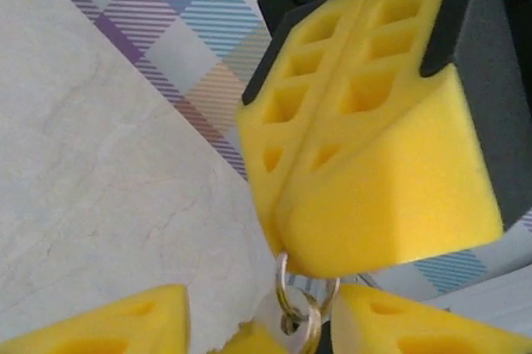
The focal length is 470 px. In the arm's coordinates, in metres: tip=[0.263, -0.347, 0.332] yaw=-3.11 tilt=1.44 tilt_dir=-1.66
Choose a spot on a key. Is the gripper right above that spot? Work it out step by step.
Key: at (278, 343)
Spot straight below the gripper: (260, 308)
Offset right in the picture ≈ 0.003 m
Offset up in the picture ≈ -0.008 m
Picture right, in the arm's axes = (cos(yaw), sin(yaw)) = (cos(-3.11), sin(-3.11)) = (-1.000, -0.032)
Picture up, in the arm's axes = (-sin(yaw), cos(yaw)) = (0.032, -1.000)
Move = offset right × picture right + offset up × picture up = 0.003 × (-1.000, -0.032) + (-0.008) × (0.032, -1.000) = (-0.003, 0.008) m
New position = tip + move = (0.263, -0.347) + (-0.003, 0.008) = (0.260, -0.339) m
Distance to move = √((-0.003)² + 0.008²) = 0.009 m
Lined up (within 0.02 m)? 0.009 < 0.02, so yes
